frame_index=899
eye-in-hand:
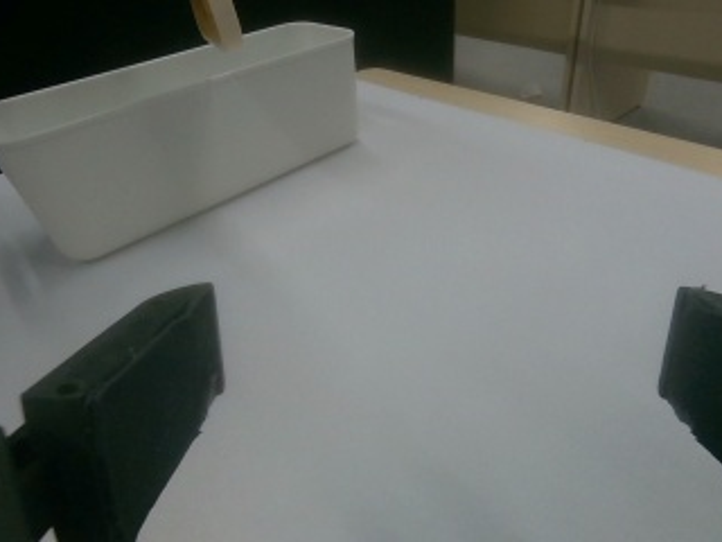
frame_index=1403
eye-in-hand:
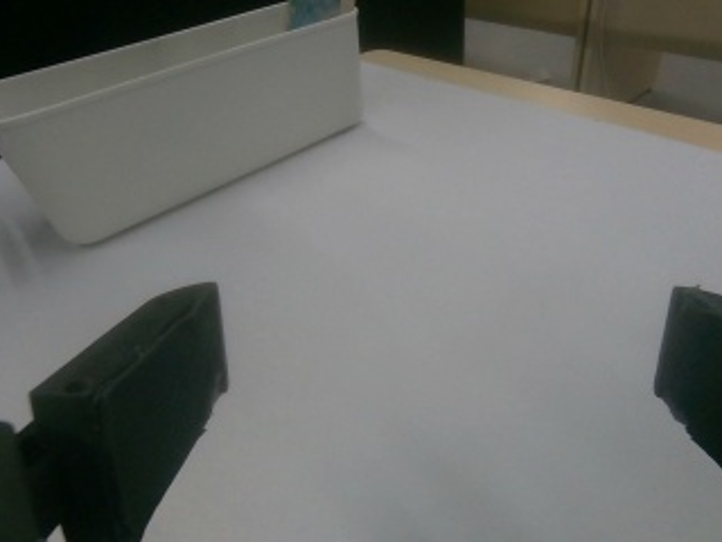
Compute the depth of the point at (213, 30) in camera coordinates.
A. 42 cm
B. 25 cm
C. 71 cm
A. 42 cm
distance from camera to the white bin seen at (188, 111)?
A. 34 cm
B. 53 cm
A. 34 cm
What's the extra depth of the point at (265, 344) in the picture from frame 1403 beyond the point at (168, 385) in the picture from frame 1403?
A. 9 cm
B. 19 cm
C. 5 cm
B. 19 cm
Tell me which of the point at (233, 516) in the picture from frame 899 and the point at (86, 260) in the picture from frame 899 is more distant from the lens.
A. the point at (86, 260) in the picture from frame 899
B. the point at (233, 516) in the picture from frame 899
A. the point at (86, 260) in the picture from frame 899
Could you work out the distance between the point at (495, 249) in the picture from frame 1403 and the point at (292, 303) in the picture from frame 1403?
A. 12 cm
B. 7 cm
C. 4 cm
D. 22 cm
A. 12 cm
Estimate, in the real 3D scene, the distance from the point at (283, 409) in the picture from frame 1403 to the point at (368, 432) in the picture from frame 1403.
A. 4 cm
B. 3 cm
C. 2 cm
A. 4 cm
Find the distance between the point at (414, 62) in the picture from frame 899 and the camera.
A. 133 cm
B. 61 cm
A. 133 cm
